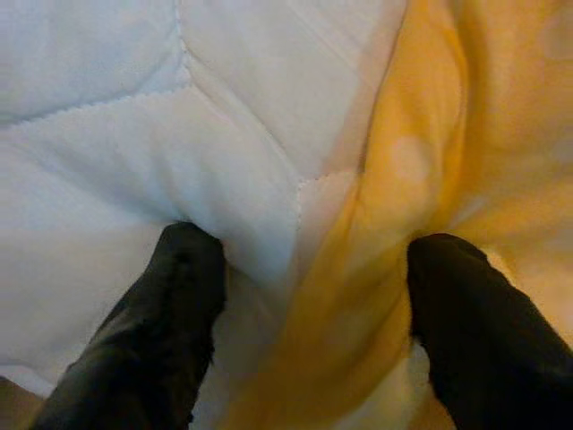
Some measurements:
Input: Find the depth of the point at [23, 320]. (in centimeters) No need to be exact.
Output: 9 centimeters
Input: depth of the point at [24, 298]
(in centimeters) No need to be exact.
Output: 9 centimeters
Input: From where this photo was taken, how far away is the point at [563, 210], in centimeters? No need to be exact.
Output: 9 centimeters
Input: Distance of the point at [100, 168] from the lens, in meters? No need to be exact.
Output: 0.09 meters
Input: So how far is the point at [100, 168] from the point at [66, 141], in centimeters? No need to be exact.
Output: 1 centimeter
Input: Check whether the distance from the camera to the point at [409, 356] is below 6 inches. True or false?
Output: true
